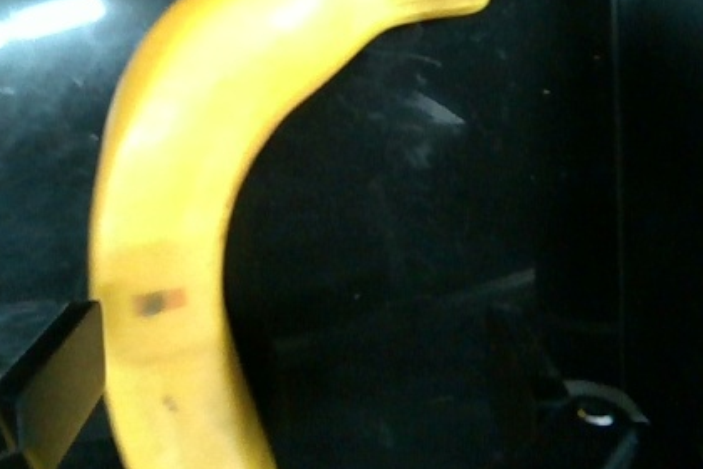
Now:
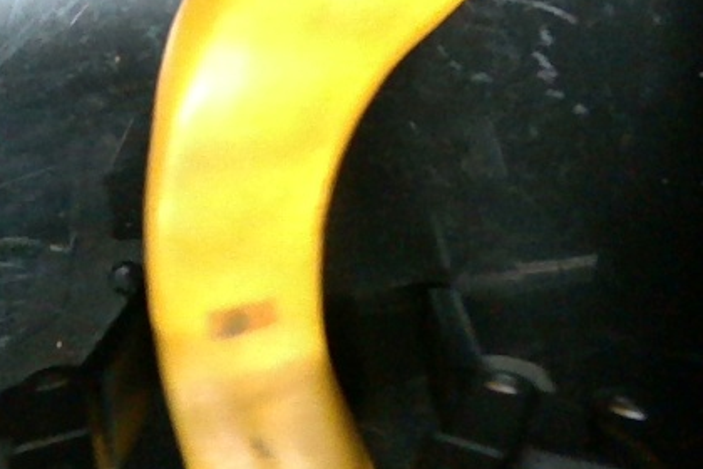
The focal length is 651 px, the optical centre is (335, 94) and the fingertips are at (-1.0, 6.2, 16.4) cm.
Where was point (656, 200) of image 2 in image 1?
[528, 193]
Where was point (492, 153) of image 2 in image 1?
[394, 173]
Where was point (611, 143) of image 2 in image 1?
[486, 153]
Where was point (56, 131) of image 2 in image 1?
[53, 199]
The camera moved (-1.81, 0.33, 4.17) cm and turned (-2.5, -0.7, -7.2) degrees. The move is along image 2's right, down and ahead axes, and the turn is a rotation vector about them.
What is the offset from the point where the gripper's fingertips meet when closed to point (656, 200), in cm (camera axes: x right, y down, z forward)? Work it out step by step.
In image 1: (528, 193)
Lens distortion: small
Corrected for the turn = (528, 193) rotated by (2.5, 0.7, 7.2) degrees = (523, 188)
Parallax in x = 523 − 656 = -133 px
Pixels from centre = 523 − 335 = 188 px
Depth = (focal length × move right − pixels from centre × move ahead) ÷ parallax = (651 × (-1.81) − 188 × 4.17) ÷ (-133) = (-1178.31 − 783.96) ÷ (-133) = -1962.27 ÷ (-133) = 14.8 cm
Right of the camera = (x − centre x) × depth ÷ focal length = (656 − 335) × 14.8 ÷ 651 = 7.3 cm
Down from the camera = (y − centre y) × depth ÷ focal length = (200 − 94) × 14.8 ÷ 651 = 2.4 cm
From the fingertips = (right, down, depth) − fingertips = (7.3, 2.4, 14.8) − (-1.0, 6.2, 16.4) = (8.3, -3.8, -1.6) cm
If I closed now, would that point be between the fingertips? no
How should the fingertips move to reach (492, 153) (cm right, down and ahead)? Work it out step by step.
In image 1: (394, 173)
Lens distortion: small
Corrected for the turn = (394, 173) rotated by (2.5, 0.7, 7.2) degrees = (393, 152)
Parallax in x = 393 − 492 = -99 px
Pixels from centre = 393 − 335 = 58 px
Depth = (focal length × move right − pixels from centre × move ahead) ÷ parallax = (651 × (-1.81) − 58 × 4.17) ÷ (-99) = (-1178.31 − 241.86) ÷ (-99) = -1420.17 ÷ (-99) = 14.3 cm
Right of the camera = (x − centre x) × depth ÷ focal length = (492 − 335) × 14.3 ÷ 651 = 3.4 cm
Down from the camera = (y − centre y) × depth ÷ focal length = (153 − 94) × 14.3 ÷ 651 = 1.3 cm
From the fingertips = (right, down, depth) − fingertips = (3.4, 1.3, 14.3) − (-1.0, 6.2, 16.4) = (4.4, -4.9, -2.1) cm
If I closed now, would that point be between the fingertips? no
